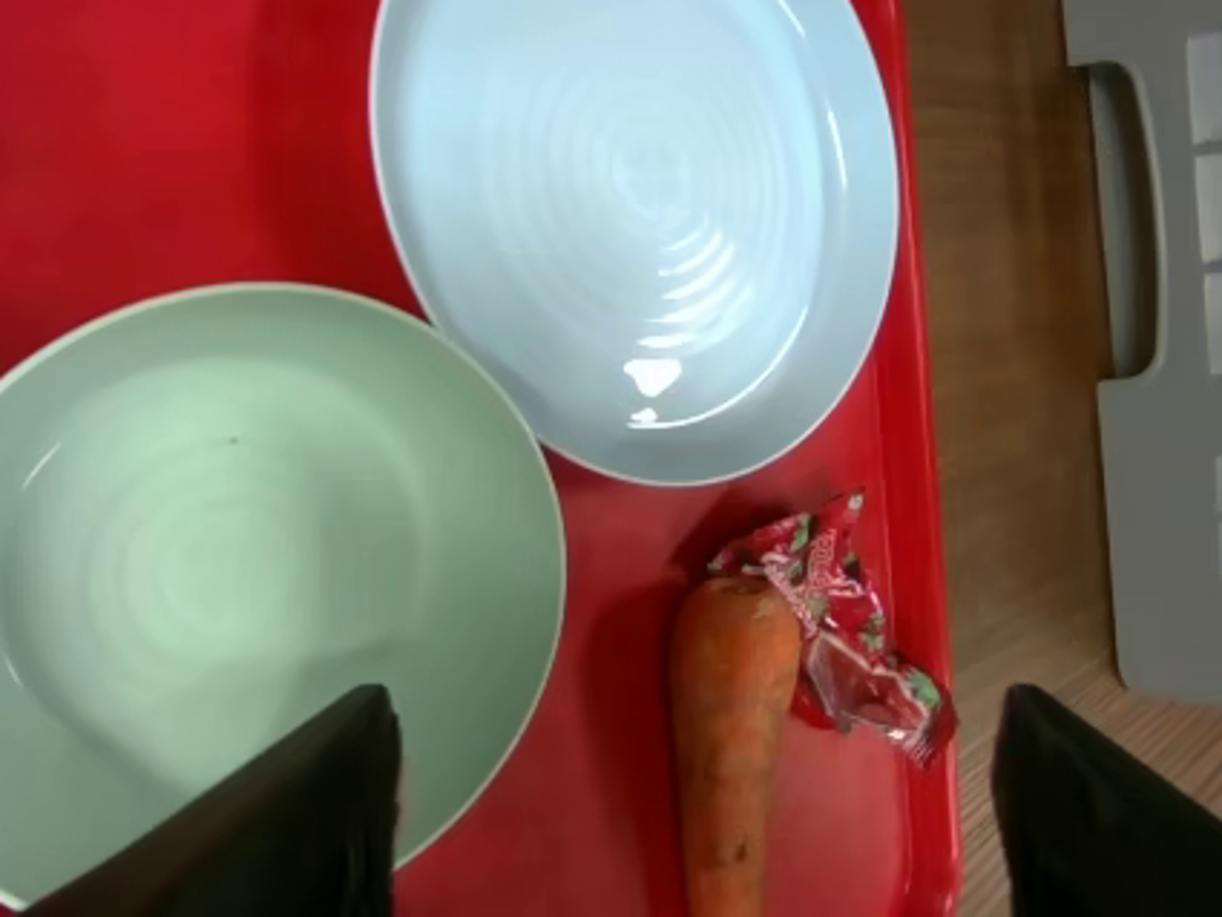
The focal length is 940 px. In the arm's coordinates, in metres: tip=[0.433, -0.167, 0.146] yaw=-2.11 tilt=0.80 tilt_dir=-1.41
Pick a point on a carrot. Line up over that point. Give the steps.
Carrot: pixel (740, 630)
Where the gripper would land: (291, 558)
Gap right in the image ≈ 0.115 m
Gap up in the image ≈ -0.026 m
Image right, in the arm's axes = (cos(yaw), sin(yaw)) = (cos(-2.11), sin(-2.11)) = (-0.513, -0.858)
Image up, in the arm's axes = (-sin(yaw), cos(yaw)) = (0.858, -0.513)
Move = gap right * image right + gap up * image up = 0.115 * (-0.513, -0.858) + (-0.026) * (0.858, -0.513) = (-0.081, -0.085) m
New position = tip + move = (0.433, -0.167) + (-0.081, -0.085) = (0.352, -0.252) m
Distance to move = sqrt((-0.081)^2 + (-0.085)^2) = 0.117 m
Lined up already (within 0.02 m)? 0.117 >= 0.02, so no
